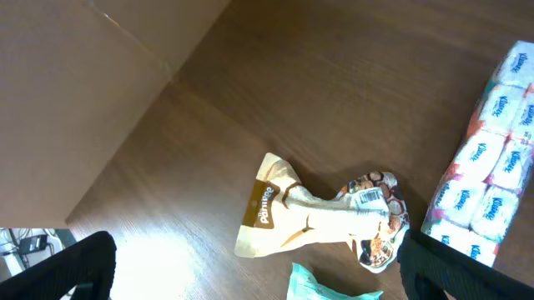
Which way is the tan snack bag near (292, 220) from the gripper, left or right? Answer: Right
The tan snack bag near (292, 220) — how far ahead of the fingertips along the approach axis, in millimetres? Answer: Approx. 212 mm
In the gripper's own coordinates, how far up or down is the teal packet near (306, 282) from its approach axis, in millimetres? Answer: 225 mm down
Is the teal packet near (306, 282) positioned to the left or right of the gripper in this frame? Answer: Right
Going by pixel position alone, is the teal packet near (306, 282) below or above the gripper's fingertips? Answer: Below
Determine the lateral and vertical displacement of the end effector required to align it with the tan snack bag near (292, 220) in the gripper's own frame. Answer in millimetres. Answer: 34 mm right / 169 mm down
